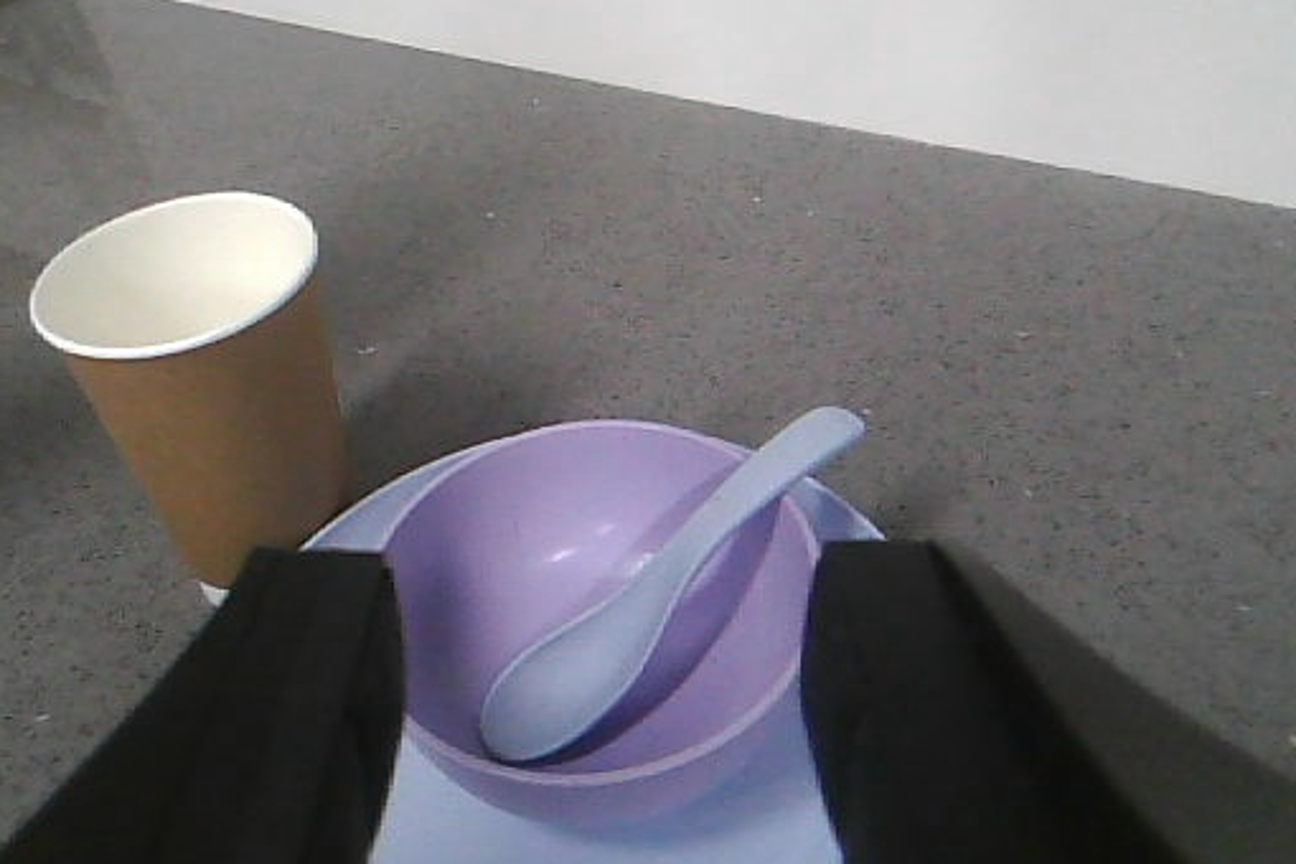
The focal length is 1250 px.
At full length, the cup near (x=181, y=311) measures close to 13 cm.
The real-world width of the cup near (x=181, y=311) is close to 8 cm.
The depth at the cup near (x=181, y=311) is 44 cm.
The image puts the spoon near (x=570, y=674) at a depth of 39 cm.
